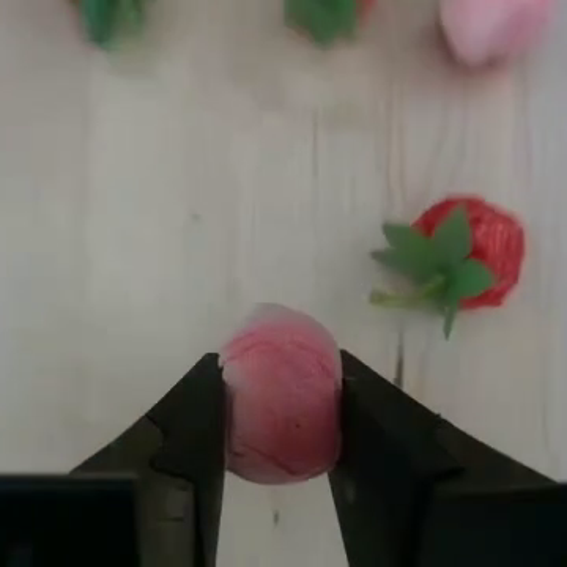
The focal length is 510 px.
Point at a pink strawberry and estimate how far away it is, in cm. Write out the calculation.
Position in the image: (279, 391)
Edges: (227, 398), (340, 389)
Size in the image = sqrt((340 - 227)^2 + (398 - 389)^2) = 113 px
Actual size: about 1.9 cm
Depth = focal length * actual size / size in the image = 510 * 1.9 / 113 = 8.6 cm
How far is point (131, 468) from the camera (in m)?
0.060
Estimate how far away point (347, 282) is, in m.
0.153
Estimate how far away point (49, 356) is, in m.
0.155
